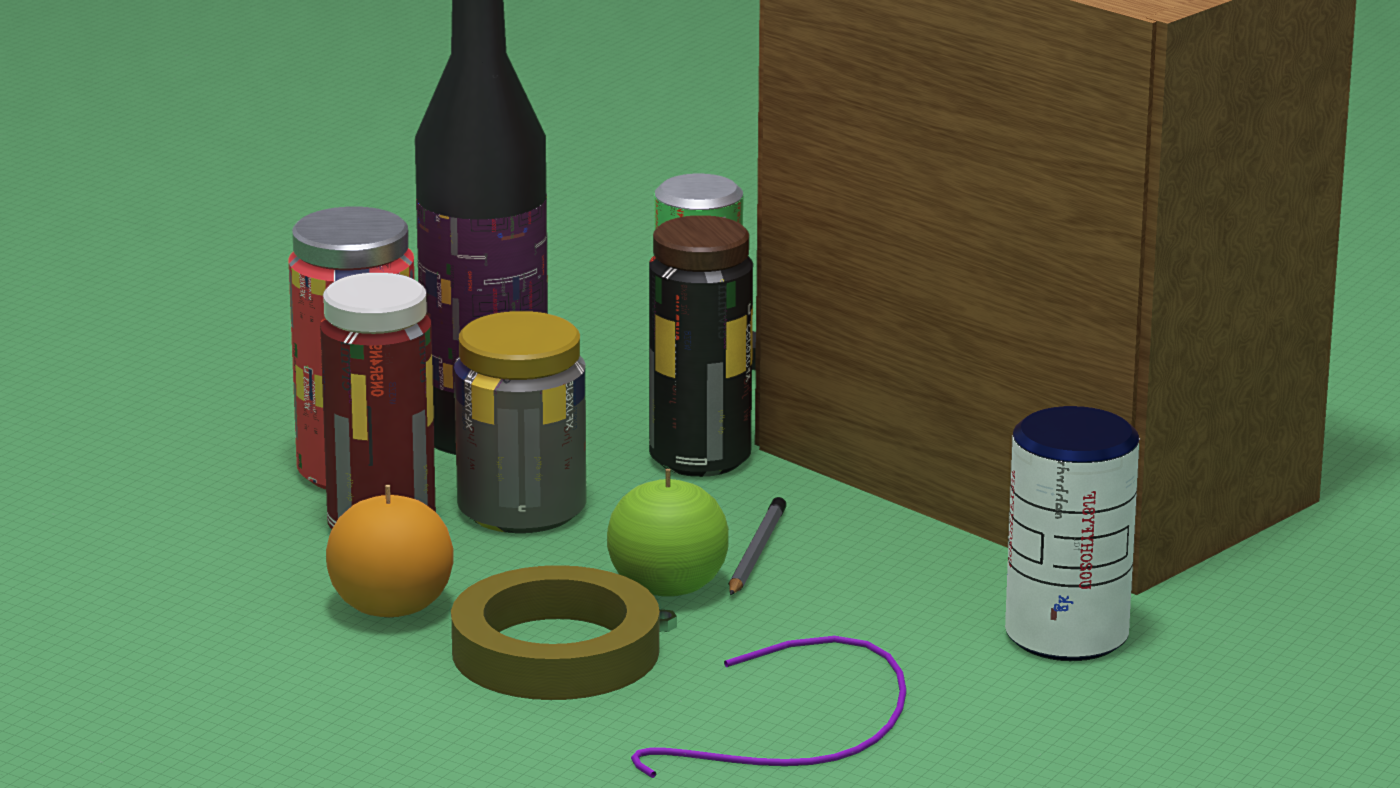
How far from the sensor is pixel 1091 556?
2.064m

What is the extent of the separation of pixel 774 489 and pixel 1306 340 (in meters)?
0.317

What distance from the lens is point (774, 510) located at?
2243 mm

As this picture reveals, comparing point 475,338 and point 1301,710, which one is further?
point 475,338

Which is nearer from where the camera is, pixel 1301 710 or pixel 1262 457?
pixel 1301 710

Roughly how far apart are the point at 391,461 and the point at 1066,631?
15.33 inches

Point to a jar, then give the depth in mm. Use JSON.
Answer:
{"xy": [700, 345], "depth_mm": 2264}

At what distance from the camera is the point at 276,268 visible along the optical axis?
8.535 feet

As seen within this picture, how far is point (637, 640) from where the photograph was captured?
2.061 meters

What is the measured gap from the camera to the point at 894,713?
2030mm

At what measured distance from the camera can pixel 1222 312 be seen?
2.147 metres

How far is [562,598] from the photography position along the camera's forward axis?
2.130m

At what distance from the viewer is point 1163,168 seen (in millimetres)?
2068

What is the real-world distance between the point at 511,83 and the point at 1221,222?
0.421 meters

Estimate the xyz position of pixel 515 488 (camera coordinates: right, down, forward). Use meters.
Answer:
(-0.103, 0.053, 2.215)

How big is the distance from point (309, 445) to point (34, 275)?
1.292 ft

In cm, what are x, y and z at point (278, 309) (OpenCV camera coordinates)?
(-27.0, -5.4, 253.6)
